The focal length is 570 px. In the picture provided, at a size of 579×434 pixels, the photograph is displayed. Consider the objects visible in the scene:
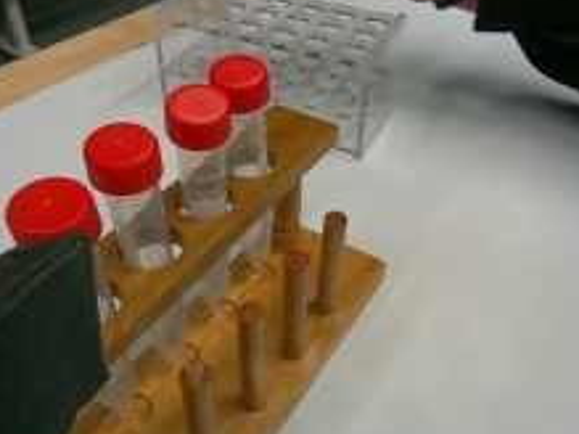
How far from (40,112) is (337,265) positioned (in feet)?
0.935

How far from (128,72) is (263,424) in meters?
0.341

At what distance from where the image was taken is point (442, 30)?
0.556 meters

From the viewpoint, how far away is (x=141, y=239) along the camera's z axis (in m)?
0.181

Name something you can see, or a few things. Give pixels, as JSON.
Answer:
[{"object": "wooden rack", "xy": [276, 313]}]

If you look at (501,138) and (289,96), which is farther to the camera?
(501,138)

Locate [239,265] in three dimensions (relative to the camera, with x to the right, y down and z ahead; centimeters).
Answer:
(-2.5, 2.5, 28.7)

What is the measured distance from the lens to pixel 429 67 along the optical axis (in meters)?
0.495

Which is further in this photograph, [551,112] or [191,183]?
[551,112]

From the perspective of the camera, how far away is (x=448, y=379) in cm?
25.9

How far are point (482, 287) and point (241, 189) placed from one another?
6.01 inches

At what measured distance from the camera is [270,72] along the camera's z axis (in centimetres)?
37.8

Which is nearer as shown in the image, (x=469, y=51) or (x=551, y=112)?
(x=551, y=112)

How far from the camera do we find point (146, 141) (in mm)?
164

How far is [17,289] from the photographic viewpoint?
6.8 centimetres

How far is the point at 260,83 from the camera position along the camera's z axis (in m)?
0.197

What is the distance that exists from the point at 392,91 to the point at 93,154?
12.25 inches

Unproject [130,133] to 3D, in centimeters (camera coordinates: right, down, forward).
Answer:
(-4.5, -2.4, 16.6)
